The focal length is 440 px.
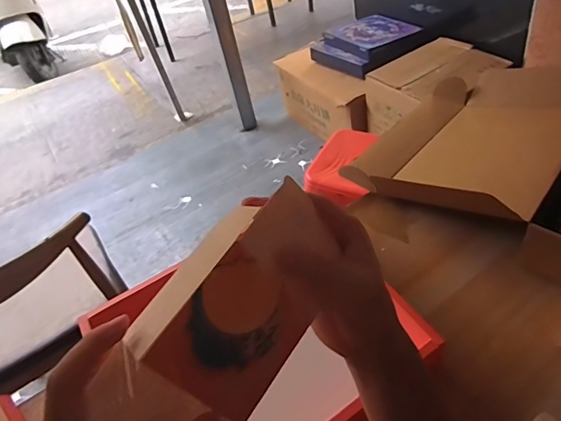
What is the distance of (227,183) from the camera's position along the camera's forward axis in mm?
2045

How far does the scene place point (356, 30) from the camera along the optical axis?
200.0 centimetres

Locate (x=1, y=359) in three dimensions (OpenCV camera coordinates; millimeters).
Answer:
(-661, 353, 1134)

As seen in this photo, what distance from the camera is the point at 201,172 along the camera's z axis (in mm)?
2208

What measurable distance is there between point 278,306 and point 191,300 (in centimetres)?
5.9

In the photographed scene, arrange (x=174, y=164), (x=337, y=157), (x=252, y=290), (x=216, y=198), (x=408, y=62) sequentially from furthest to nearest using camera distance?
(x=174, y=164) > (x=216, y=198) > (x=408, y=62) > (x=337, y=157) > (x=252, y=290)

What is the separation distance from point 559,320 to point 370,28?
1780mm

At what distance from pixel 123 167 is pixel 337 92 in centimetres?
118.0

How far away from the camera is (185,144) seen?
7.694 feet

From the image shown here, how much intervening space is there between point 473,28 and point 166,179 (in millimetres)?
1649

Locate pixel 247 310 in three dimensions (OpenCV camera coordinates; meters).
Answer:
(-0.020, 0.063, 0.283)

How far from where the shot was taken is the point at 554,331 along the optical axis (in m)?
0.529

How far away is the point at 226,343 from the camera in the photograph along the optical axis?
0.908ft

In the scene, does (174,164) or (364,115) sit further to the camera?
(174,164)

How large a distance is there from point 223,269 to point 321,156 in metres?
1.067

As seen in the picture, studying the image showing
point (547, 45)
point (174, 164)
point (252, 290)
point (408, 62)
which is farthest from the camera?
point (174, 164)

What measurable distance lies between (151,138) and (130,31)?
0.558 m

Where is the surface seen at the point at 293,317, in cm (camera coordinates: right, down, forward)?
(1.0, 7.2, 30.2)

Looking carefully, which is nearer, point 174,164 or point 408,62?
point 408,62

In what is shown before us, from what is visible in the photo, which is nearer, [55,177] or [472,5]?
[472,5]

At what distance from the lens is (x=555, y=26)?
0.811 metres

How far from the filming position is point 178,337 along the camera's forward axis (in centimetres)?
26.0

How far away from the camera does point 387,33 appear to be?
6.319 feet
